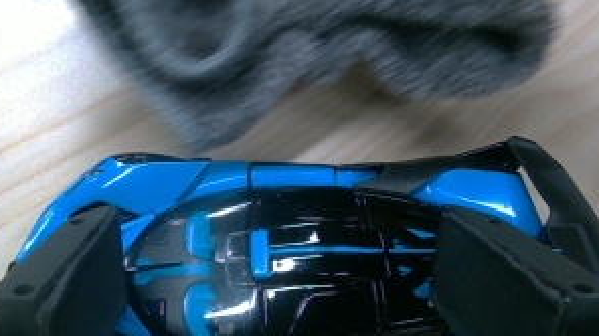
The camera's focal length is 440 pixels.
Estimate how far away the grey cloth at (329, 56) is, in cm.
12.9
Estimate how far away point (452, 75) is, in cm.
13.2
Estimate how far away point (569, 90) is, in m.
0.183
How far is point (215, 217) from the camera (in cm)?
9.8
